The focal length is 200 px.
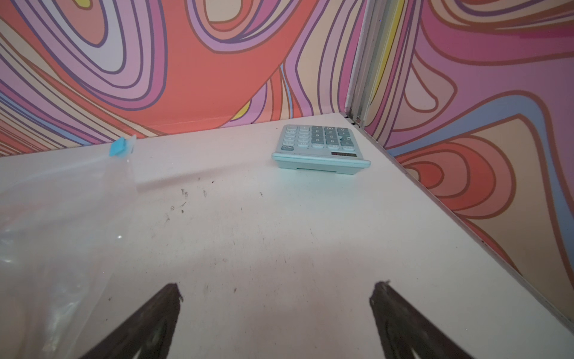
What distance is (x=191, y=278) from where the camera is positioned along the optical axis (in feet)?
0.609

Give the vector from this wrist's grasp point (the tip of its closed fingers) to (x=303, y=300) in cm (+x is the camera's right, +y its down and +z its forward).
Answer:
(2.5, 4.6, 7.6)

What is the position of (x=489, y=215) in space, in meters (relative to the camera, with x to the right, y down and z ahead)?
(0.265, 0.042, 0.248)

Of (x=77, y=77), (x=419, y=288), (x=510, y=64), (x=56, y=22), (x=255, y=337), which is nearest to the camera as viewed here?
(x=255, y=337)

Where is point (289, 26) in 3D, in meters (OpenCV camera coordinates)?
(0.025, -0.250, 0.351)

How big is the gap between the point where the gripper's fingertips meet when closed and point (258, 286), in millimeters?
94

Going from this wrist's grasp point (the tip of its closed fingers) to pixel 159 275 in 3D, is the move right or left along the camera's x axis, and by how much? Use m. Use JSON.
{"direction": "left", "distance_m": 0.107}

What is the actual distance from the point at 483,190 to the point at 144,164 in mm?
467

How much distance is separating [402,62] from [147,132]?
18.91 inches

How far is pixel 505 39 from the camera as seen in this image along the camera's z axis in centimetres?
21.0

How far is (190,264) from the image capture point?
19.5 centimetres

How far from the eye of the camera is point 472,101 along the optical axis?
24.7cm

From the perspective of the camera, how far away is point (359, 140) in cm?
34.3

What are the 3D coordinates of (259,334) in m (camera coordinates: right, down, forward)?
(-0.012, 0.112, 0.154)

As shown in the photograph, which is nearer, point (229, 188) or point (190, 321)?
point (190, 321)

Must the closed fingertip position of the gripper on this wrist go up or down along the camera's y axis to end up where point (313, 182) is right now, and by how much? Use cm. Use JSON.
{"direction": "up", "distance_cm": 4.6}

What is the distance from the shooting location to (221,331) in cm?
15.6

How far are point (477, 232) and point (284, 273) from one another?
0.270 m

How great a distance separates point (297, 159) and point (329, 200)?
65mm

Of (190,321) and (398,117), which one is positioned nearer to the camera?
(190,321)

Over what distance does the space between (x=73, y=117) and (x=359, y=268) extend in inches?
19.79

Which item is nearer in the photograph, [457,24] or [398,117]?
[457,24]

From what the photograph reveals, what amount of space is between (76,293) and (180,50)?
0.338 metres

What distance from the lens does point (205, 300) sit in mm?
172

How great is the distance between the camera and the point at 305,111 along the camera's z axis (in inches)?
17.74

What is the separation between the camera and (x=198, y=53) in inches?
13.61

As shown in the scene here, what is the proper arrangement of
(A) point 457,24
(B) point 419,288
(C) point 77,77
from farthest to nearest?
(C) point 77,77, (A) point 457,24, (B) point 419,288
